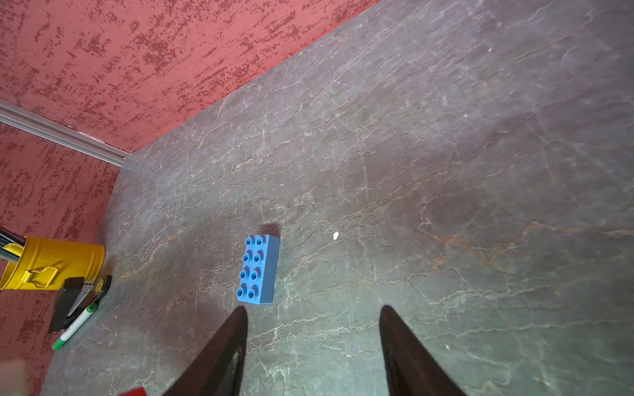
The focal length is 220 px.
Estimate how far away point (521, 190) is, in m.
0.154
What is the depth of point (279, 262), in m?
0.242
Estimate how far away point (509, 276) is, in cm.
14.4
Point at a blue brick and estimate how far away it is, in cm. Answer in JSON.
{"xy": [254, 292], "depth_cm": 21.8}
